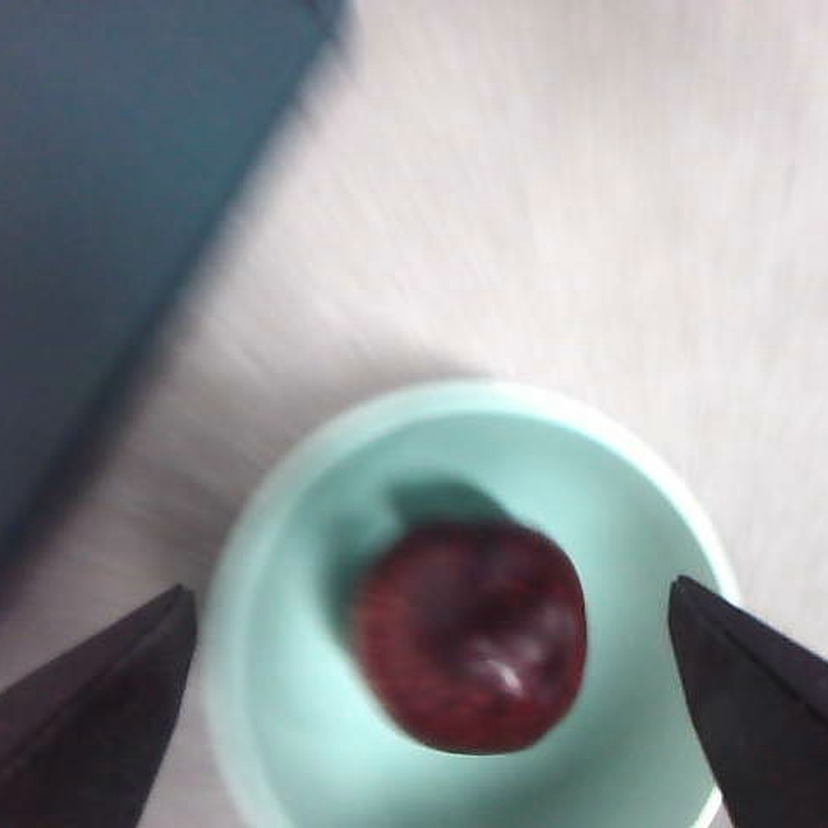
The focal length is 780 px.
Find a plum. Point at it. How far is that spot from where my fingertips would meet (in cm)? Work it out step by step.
Where the fingertips would meet: at (441, 603), depth ~ 12.3 cm
Plum: at (470, 637), depth ~ 17.8 cm
Ahead = object depth - fingertip depth = 17.8 - 12.3 = 5.5 cm
Right of the fingertips ~ 0.7 cm
Down from the fingertips ~ 2.1 cm
Total distance = sqrt(ahead**2 + right**2 + down**2) = sqrt(5.5**2 + 0.7**2 + 2.1**2) = 5.9 cm
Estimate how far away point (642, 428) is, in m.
0.253
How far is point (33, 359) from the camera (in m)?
0.240
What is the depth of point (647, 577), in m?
0.214
